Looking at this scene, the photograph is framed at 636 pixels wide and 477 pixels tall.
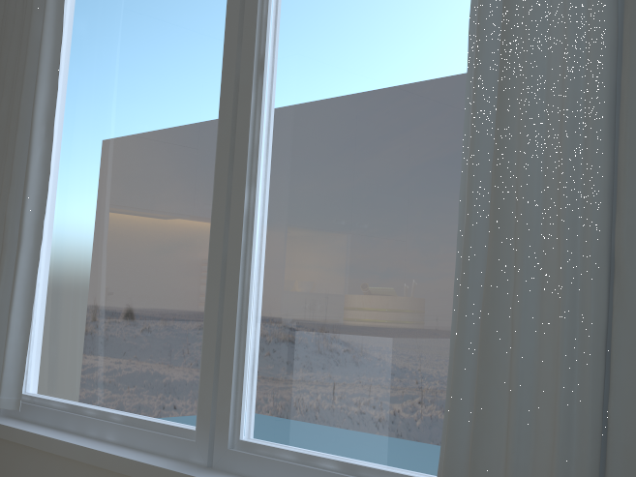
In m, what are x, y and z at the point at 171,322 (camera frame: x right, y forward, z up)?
(-0.47, 2.82, -0.27)

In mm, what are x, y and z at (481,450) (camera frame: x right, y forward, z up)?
(319, 1669, -412)

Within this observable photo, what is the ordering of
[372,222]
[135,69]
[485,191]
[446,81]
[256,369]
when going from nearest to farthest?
[485,191], [446,81], [372,222], [256,369], [135,69]

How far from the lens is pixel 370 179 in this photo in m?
2.25

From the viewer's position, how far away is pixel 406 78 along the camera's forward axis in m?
2.19

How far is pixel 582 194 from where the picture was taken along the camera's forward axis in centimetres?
158

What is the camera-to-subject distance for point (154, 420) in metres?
2.83

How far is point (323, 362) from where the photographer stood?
2305mm

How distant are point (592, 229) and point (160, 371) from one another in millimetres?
1703

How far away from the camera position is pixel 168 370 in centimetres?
280

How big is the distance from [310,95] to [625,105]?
3.60 feet

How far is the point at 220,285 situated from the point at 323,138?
56cm

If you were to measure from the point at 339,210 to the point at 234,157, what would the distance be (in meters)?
0.46

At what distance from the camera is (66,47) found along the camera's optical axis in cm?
354

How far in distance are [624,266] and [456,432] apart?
19.4 inches

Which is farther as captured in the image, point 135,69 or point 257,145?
point 135,69

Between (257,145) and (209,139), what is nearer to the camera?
(257,145)

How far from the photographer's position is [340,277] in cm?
229

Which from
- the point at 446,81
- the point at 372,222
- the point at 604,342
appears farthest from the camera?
the point at 372,222

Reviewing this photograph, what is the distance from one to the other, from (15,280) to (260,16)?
1382 millimetres

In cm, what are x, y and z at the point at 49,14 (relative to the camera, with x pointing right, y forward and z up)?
(-103, 334, 86)

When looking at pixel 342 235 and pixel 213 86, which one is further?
pixel 213 86

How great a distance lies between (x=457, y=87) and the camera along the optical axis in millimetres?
2063
